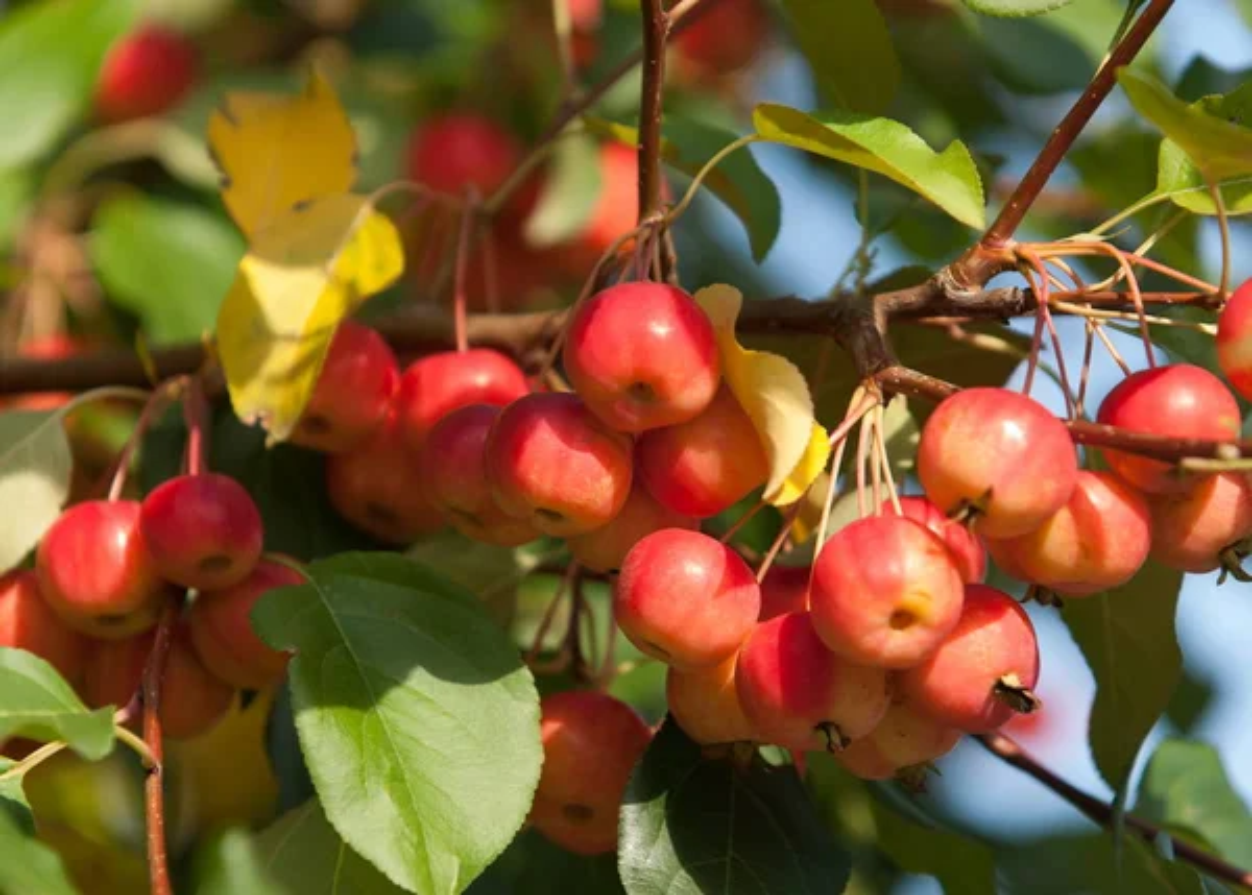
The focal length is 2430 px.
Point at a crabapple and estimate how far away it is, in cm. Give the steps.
Position in the image: (1084, 539)
Edge pixels: (1010, 572), (1146, 510)
Size in the image = √((1146 − 1010)² + (572 − 510)²) = 149 px
Real size ≈ 2.4 cm
Depth = focal length × real size / size in the image = 2430 × 2.4 / 149 = 39.1 cm
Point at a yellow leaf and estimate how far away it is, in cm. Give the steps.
Position in the image: (299, 303)
Edge pixels: (236, 414), (362, 197)
Size in the image = √((362 − 236)² + (414 − 197)²) = 251 px
Real size ≈ 4.5 cm
Depth = focal length × real size / size in the image = 2430 × 4.5 / 251 = 43.6 cm
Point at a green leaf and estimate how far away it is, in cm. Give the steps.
Position in the image: (883, 155)
Edge pixels: (756, 107), (981, 190)
Size in the image = √((981 − 756)² + (190 − 107)²) = 240 px
Real size ≈ 3.9 cm
Depth = focal length × real size / size in the image = 2430 × 3.9 / 240 = 39.5 cm
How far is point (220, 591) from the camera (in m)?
0.445
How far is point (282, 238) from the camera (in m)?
0.450
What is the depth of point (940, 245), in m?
0.580
